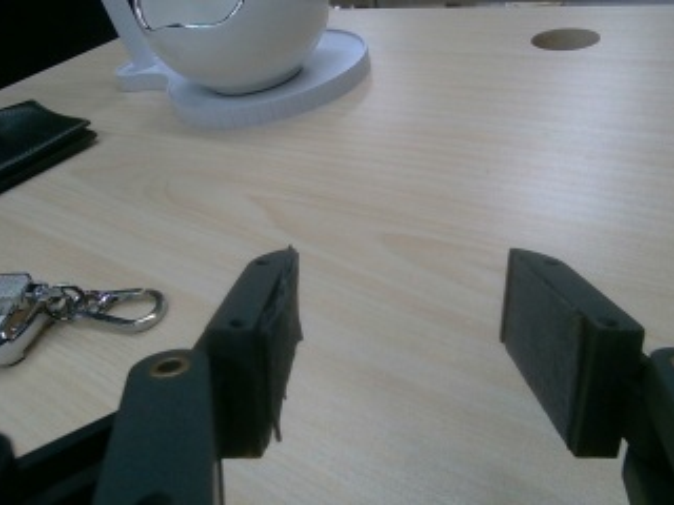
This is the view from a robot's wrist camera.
Could you estimate how far pixel (30, 133) is from the camera? Answer: Around 37.8 cm.
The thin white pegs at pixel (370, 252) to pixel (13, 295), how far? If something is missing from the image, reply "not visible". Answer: not visible
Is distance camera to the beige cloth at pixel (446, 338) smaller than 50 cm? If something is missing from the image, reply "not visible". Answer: not visible
Range to the table at pixel (546, 158)? If something is missing from the image, reply "not visible". Answer: Around 23.7 cm.
